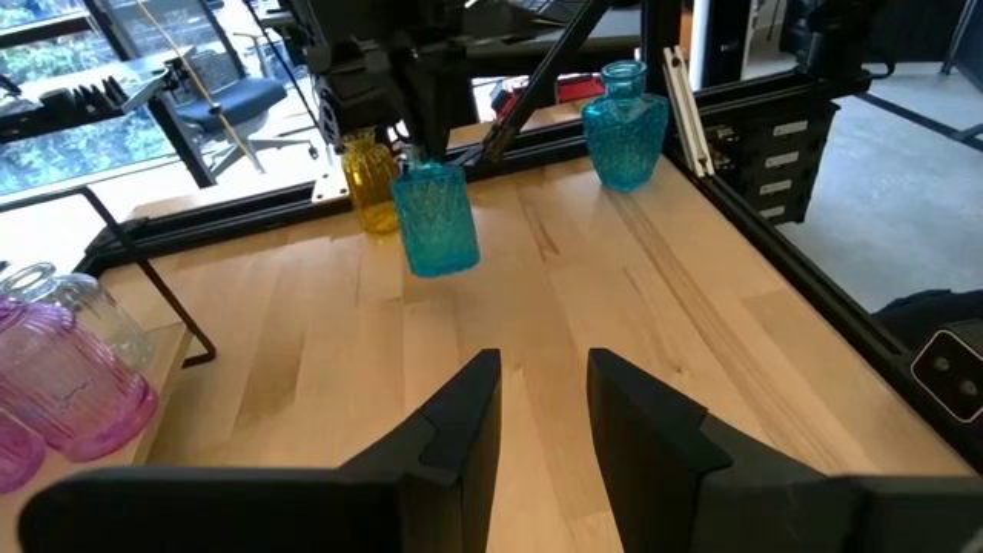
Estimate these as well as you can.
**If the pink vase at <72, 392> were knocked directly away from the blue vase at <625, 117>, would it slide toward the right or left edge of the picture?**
Left.

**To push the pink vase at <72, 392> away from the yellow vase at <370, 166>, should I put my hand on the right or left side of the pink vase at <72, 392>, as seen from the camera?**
Right.

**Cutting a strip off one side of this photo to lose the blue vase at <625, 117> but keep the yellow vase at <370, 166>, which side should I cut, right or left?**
Right.

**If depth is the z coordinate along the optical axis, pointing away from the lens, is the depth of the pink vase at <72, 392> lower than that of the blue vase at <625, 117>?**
Yes.

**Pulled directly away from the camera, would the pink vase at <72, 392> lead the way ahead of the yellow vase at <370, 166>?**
No.

